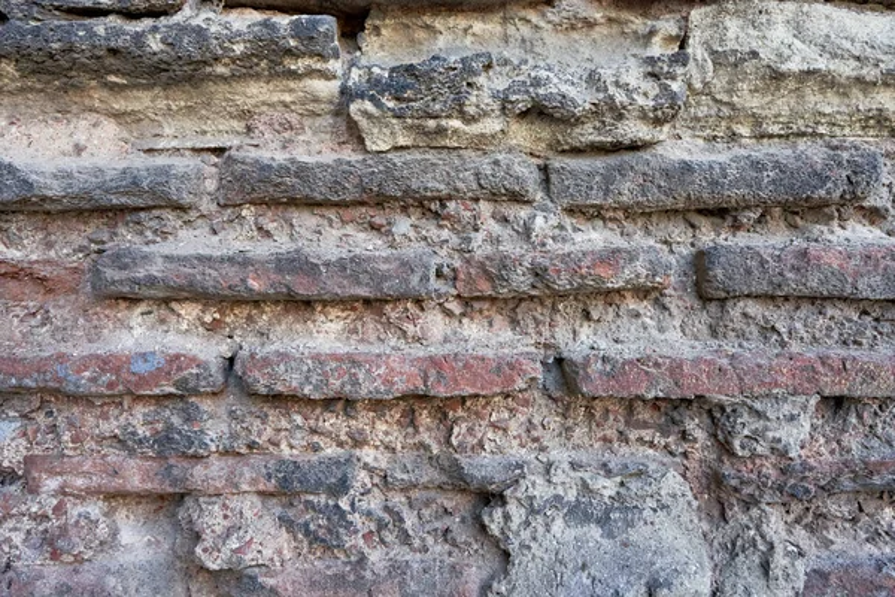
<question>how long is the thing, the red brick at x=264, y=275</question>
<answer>~0.330 m</answer>
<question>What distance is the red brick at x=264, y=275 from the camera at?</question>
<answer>~0.740 m</answer>
